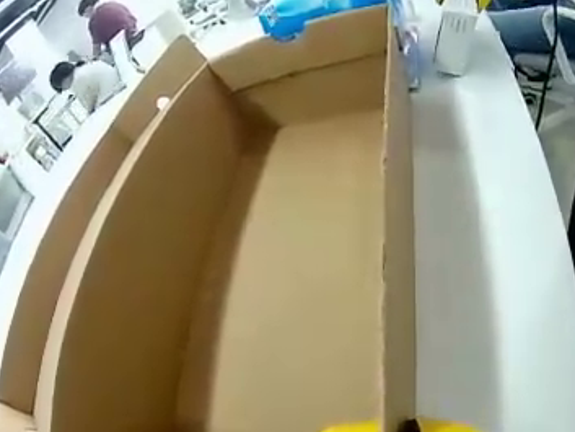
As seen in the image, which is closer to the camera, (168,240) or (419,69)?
(168,240)

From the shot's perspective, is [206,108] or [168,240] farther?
[206,108]

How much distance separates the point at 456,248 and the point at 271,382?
12.5cm

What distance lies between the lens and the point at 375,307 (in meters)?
0.168

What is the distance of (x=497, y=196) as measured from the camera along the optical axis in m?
0.178

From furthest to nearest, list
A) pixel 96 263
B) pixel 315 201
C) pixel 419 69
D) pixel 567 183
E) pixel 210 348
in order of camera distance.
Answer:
pixel 567 183 > pixel 419 69 > pixel 315 201 > pixel 210 348 > pixel 96 263

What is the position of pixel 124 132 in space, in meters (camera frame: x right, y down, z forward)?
(-0.187, -0.096, 0.348)

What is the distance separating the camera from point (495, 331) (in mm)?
135

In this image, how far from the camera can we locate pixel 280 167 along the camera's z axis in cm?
27.2

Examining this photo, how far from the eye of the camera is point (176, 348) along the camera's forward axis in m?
0.204

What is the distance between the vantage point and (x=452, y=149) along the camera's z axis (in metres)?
0.216

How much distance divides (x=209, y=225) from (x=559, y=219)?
0.235m

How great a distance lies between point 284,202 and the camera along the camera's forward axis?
24.6cm

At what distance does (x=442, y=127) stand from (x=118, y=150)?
0.322 meters

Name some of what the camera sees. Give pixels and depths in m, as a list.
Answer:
- cardboard box (246,250): 0.235 m

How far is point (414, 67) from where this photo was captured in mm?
285

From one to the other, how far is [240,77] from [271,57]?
0.106 ft

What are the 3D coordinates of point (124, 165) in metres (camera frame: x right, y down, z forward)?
(-0.174, -0.057, 0.332)
